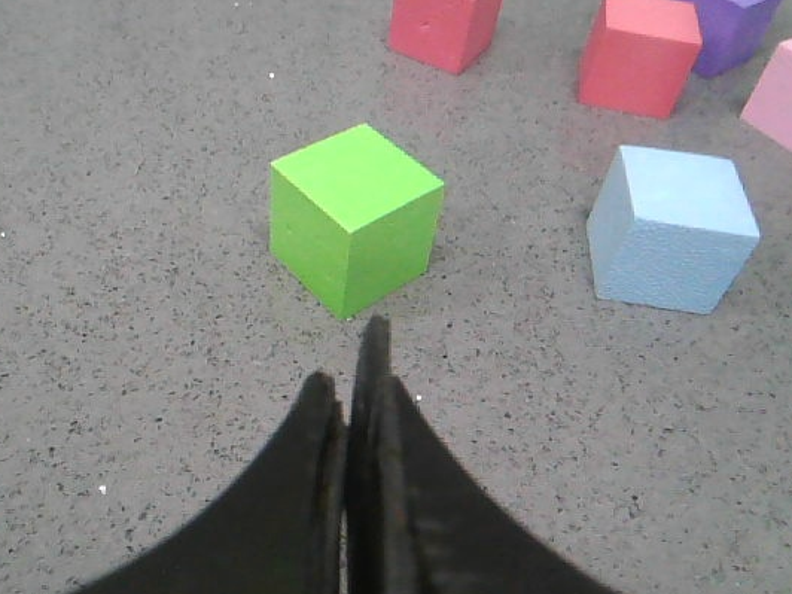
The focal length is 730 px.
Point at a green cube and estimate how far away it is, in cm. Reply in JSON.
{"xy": [355, 206], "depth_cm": 32.7}
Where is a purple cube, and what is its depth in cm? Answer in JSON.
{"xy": [736, 0], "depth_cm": 51.7}
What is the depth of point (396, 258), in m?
0.355
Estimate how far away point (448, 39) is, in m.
0.512
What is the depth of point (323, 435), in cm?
10.2
